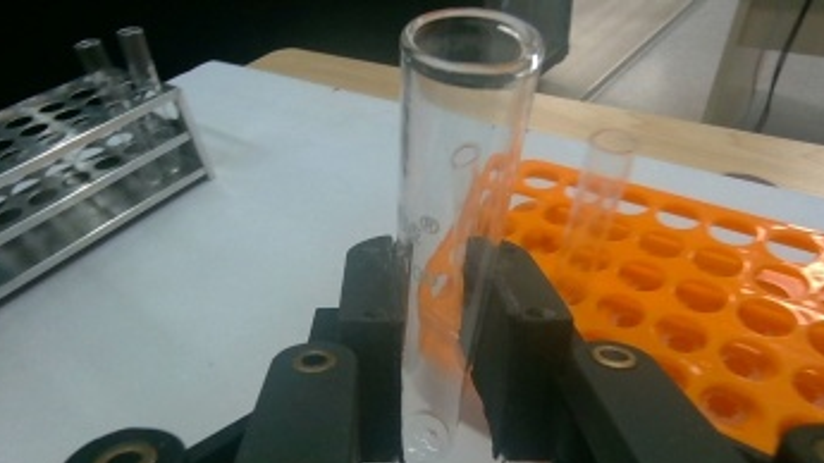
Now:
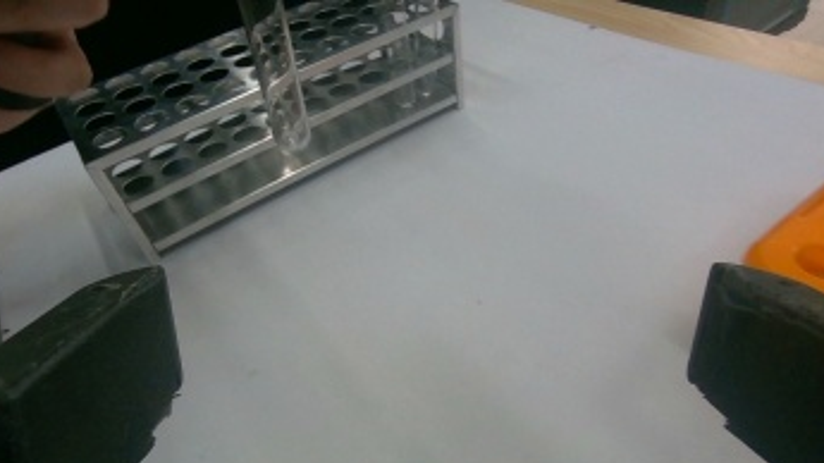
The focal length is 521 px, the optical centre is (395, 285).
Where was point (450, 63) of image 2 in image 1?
[188, 140]
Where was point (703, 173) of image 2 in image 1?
hidden
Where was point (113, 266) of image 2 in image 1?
out of view
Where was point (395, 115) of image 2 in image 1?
[140, 195]
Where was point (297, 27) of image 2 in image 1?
[17, 124]
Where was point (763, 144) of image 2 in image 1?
hidden
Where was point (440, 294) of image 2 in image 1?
[179, 363]
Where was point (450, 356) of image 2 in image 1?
[183, 422]
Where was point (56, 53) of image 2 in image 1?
out of view
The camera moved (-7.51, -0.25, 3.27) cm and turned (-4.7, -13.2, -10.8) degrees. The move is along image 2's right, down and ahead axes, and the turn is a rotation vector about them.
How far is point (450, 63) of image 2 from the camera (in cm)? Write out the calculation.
Match in image 1: (188, 140)
Lens distortion: small
Without the rotation = (188, 140) rotated by (4.7, 13.2, 10.8) degrees = (346, 78)
Shift in x = 346 - 450 = -104 px
Pixels from centre = 346 - 395 = -49 px
Depth = (focal length × move right - pixels from centre × move ahead) / shift = (521 × (-7.51) - (-49) × 3.27) / (-104) = (-3912.71 - (-160.23)) / (-104) = -3752.48 / (-104) = 36.1 cm
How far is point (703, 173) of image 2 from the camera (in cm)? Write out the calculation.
Match in image 1: hidden, so can't triangulate
Depth by eye ≈ 29.6 cm
